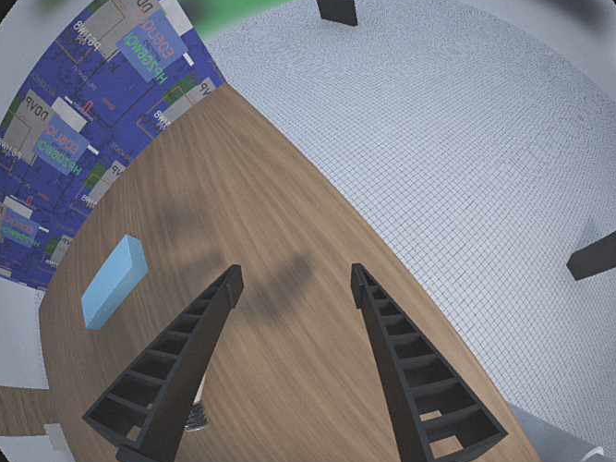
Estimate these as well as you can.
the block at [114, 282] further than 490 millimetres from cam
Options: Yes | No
No
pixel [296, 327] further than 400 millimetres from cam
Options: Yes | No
No
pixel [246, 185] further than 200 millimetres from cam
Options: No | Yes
Yes
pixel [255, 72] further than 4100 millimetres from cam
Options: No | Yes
No
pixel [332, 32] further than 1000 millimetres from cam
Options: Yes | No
Yes
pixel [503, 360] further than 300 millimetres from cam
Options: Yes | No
Yes
